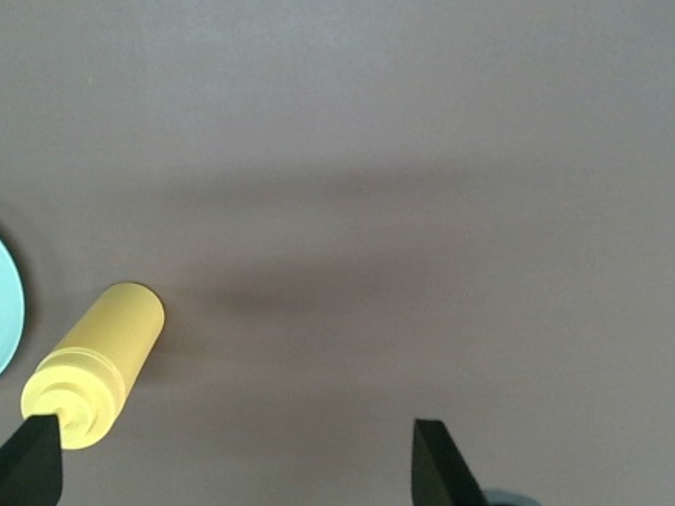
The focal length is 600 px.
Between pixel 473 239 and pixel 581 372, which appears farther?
pixel 581 372

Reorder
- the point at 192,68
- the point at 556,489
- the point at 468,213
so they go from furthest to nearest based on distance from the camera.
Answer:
the point at 556,489 → the point at 468,213 → the point at 192,68

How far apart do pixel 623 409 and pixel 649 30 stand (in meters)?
0.350

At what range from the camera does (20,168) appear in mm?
491

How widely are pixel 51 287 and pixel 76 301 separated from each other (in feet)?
0.083

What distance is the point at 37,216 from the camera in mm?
503

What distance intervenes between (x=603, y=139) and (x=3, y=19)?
51.9 centimetres

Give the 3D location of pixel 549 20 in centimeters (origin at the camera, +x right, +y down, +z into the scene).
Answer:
(17.6, -19.4, 50.2)

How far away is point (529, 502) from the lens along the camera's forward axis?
62.6 centimetres

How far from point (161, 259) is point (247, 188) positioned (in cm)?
10.1

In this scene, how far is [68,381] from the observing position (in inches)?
14.56

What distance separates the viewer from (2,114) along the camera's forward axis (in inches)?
18.80

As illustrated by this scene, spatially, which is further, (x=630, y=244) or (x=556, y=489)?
(x=556, y=489)

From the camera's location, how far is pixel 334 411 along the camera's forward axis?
0.579 metres

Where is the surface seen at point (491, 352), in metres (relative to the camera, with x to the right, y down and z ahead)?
(0.142, 0.092, 0.578)

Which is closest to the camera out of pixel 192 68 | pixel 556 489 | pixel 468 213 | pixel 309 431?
pixel 192 68

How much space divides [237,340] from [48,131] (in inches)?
9.78

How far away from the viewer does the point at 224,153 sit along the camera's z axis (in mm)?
504

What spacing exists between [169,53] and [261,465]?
1.291 ft

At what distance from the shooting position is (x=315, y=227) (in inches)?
20.82

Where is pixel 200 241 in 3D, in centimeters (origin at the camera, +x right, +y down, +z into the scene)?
(-12.2, -1.0, 52.3)

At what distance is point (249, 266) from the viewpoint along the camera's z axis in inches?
20.98

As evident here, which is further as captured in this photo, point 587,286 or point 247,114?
point 587,286
